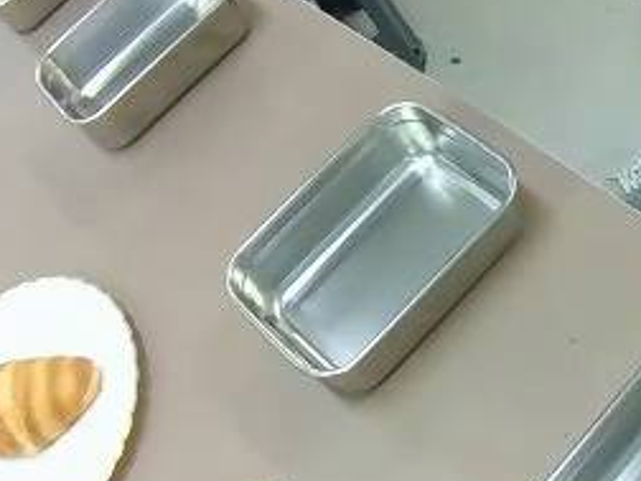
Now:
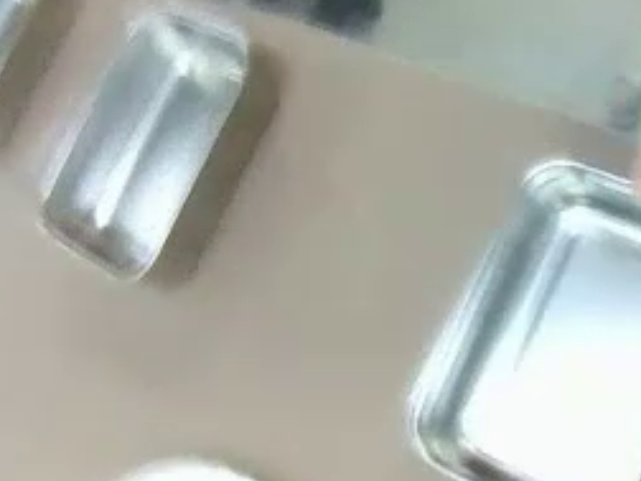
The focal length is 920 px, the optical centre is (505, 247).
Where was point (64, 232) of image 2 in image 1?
[53, 92]
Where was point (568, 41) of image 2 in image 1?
[573, 140]
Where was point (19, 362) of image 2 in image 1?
out of view
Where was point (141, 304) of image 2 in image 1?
[89, 160]
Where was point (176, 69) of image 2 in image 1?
out of view
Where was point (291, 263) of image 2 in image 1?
[206, 152]
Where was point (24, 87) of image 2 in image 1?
out of view
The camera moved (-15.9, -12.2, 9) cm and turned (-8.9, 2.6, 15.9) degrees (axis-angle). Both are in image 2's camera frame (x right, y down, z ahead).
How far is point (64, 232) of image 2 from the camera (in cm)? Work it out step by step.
Match in image 1: (53, 92)
Lens distortion: too large to triangulate
Depth by eye ≈ 62.3 cm
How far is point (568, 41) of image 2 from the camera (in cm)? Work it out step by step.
Match in image 1: (573, 140)
Lens distortion: small
With the camera's turn undone = (573, 140) rotated by (8.9, -2.6, -15.9) degrees = (480, -16)
Disparity in x = 480 − 568 = -88 px
Pixels from centre = 480 − 505 = -25 px
Depth = (focal length × move right − pixels from centre × move ahead) / disparity = (920 × (-15.9) − (-25) × 9) / (-88) = (-14628 − (-225)) / (-88) = -14403 / (-88) = 163.7 cm
